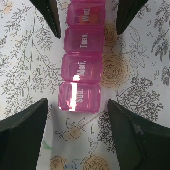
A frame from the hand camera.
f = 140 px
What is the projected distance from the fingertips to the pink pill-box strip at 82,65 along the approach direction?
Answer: For the fingertips to be even with the pink pill-box strip at 82,65, the arm must advance 22mm.
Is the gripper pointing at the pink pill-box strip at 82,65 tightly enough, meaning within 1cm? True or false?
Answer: False
